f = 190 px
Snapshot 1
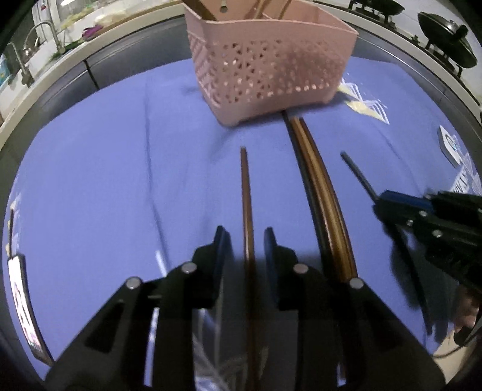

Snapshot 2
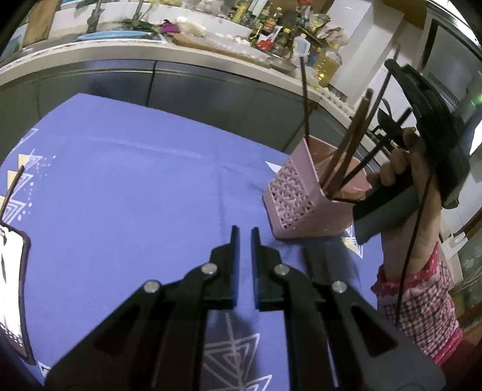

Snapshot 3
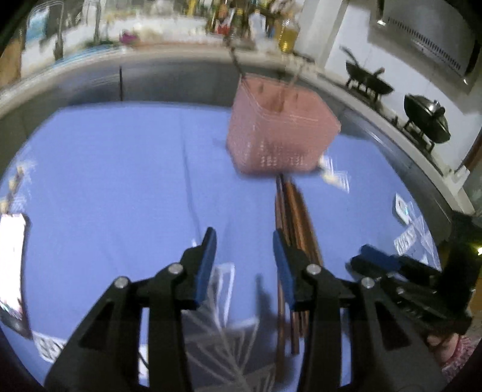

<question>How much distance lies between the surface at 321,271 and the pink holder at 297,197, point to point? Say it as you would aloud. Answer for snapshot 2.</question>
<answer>One hundred thirty-one millimetres</answer>
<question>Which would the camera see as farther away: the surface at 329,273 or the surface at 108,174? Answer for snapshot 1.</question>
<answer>The surface at 108,174</answer>
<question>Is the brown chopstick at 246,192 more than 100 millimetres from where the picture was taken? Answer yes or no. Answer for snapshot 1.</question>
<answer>Yes</answer>
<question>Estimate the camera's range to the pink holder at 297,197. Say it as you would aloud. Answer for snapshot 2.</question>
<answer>Two hundred eighteen millimetres</answer>
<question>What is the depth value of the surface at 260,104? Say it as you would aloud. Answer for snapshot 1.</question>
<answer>One hundred sixty-two millimetres</answer>
